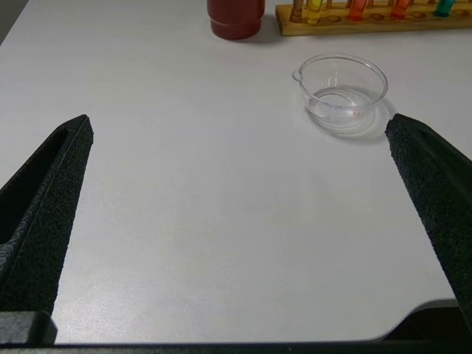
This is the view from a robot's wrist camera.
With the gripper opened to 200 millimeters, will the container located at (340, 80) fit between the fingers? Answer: Yes.
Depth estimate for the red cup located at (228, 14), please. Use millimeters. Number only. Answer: 487
